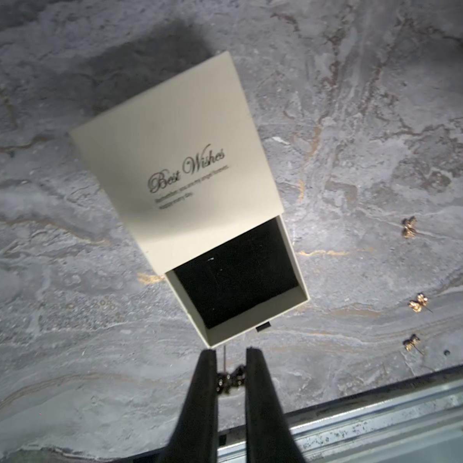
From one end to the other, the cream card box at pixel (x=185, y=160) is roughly 15 centimetres.
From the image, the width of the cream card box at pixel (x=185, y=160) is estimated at 8 centimetres.
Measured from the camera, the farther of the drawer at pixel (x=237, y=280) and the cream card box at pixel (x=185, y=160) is the drawer.
